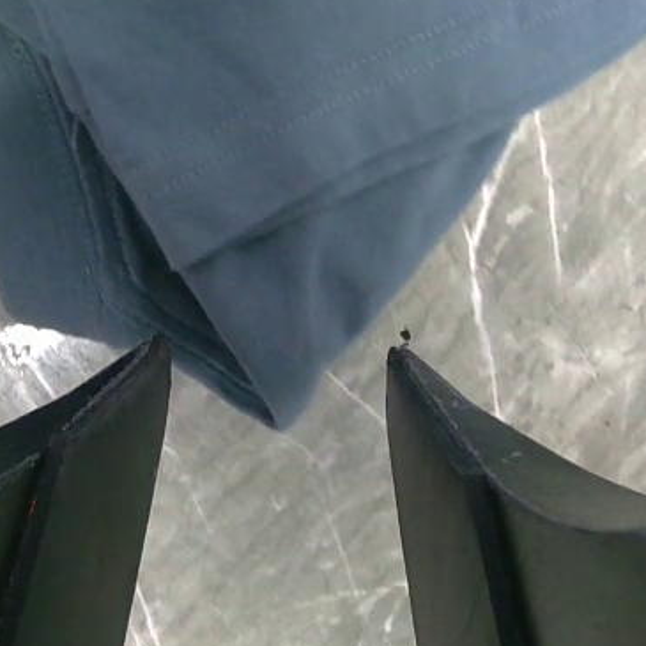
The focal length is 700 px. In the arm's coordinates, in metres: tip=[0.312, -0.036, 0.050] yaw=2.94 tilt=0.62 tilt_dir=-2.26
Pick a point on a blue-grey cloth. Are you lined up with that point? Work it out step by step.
Blue-grey cloth: pixel (225, 80)
Where the gripper would land if it went straight down: (272, 355)
Offset right in the picture ≈ -0.008 m
Offset up in the picture ≈ 0.058 m
Picture right, in the arm's axes = (cos(yaw), sin(yaw)) = (cos(2.94), sin(2.94)) = (-0.980, 0.200)
Picture up, in the arm's axes = (-sin(yaw), cos(yaw)) = (-0.200, -0.980)
Move = offset right * picture right + offset up * picture up = -0.008 * (-0.980, 0.200) + 0.058 * (-0.200, -0.980) = (-0.004, -0.058) m
Target = tip + move = (0.312, -0.036) + (-0.004, -0.058) = (0.308, -0.094) m
Distance to move = sqrt((-0.004)^2 + (-0.058)^2) = 0.058 m
Lined up (within 0.02 m)? 0.058 >= 0.02, so no
